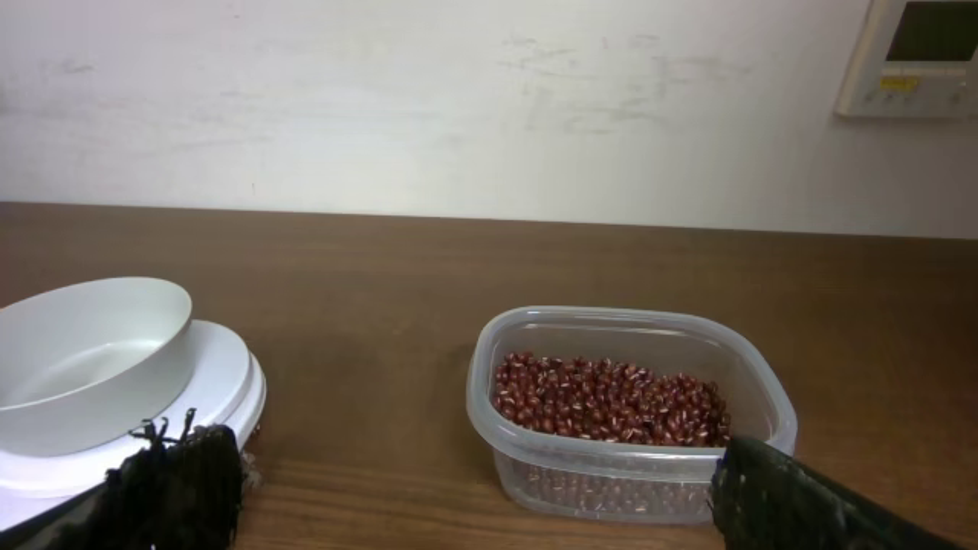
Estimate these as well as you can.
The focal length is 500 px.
(1) Horizontal alignment with the white bowl seen at (93, 346) requires moving which way, left or right?
Solution: Left, that's it.
(2) From the fingertips, how far forward (along the gripper axis) is the white bowl seen at (93, 346)?
Solution: About 7.9 inches along the axis.
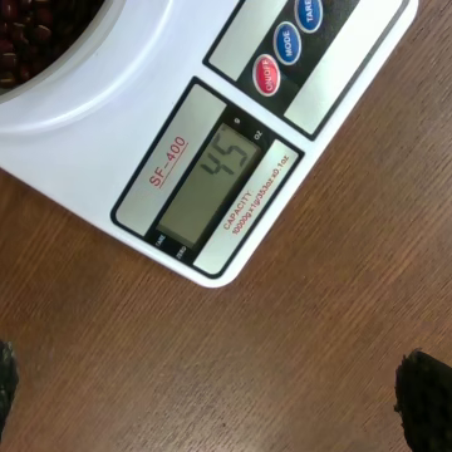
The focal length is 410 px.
(3) Horizontal alignment with the white scale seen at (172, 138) requires moving which way, left or right?
Solution: Left, that's it.
(4) From the fingertips, how far forward (along the gripper axis) is the display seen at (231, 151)?
Solution: About 3.7 inches along the axis.
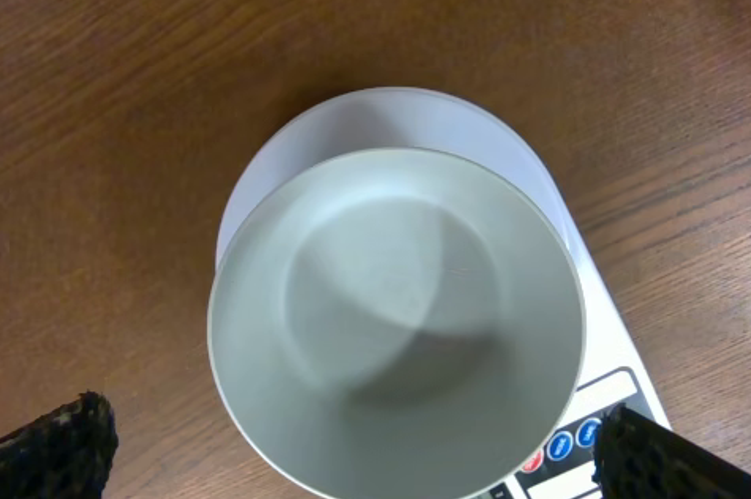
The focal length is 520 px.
(5) Horizontal alignment with the white bowl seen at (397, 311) requires moving which way, left or right?
Solution: Right, that's it.
(6) From the fingertips, how far forward (along the gripper axis) is the white bowl?
Solution: About 4.1 inches along the axis.
